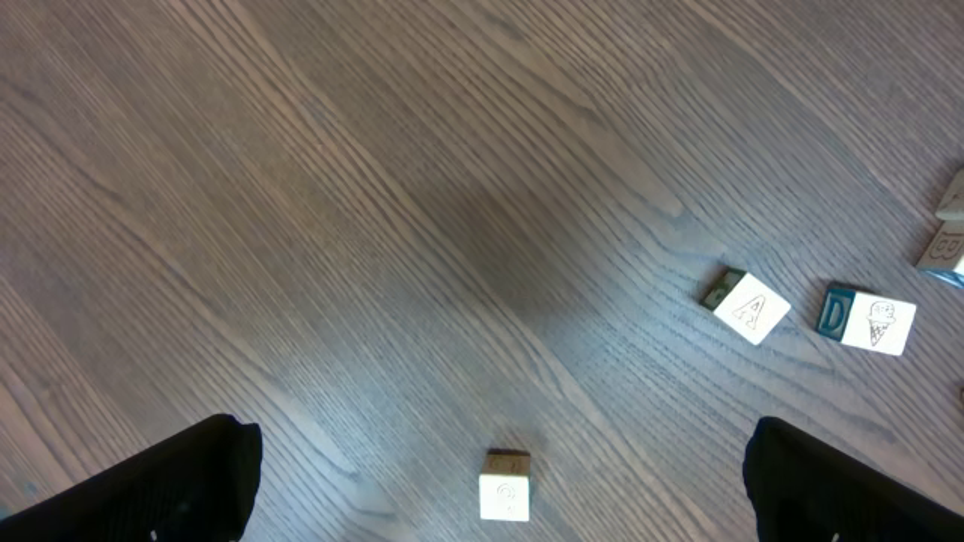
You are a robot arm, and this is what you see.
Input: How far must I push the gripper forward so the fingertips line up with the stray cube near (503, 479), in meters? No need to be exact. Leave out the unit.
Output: 0.14
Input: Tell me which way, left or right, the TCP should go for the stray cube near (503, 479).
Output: right
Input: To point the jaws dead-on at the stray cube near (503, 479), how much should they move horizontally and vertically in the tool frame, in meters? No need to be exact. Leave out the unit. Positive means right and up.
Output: [0.01, -0.18]
